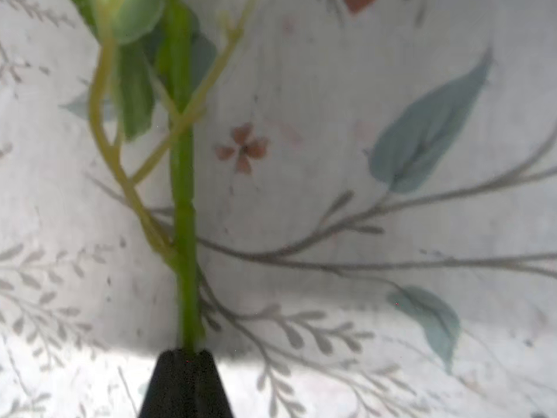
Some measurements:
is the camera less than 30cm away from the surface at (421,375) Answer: Yes
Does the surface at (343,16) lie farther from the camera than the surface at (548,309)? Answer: No
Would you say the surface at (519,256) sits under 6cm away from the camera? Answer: No
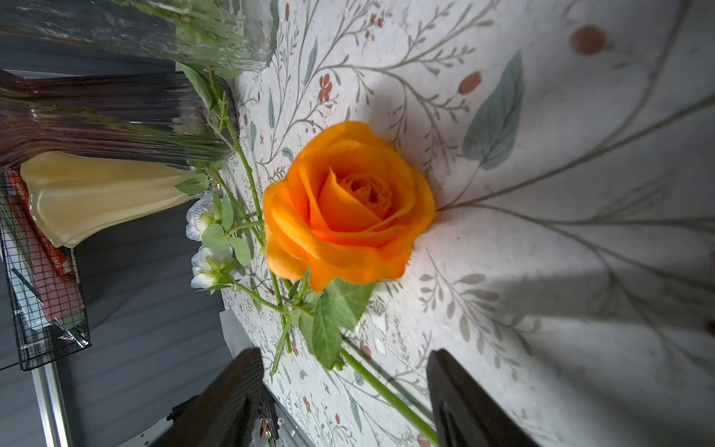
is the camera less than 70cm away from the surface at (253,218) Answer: Yes
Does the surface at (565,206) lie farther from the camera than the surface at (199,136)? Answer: No
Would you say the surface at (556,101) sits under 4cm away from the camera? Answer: No
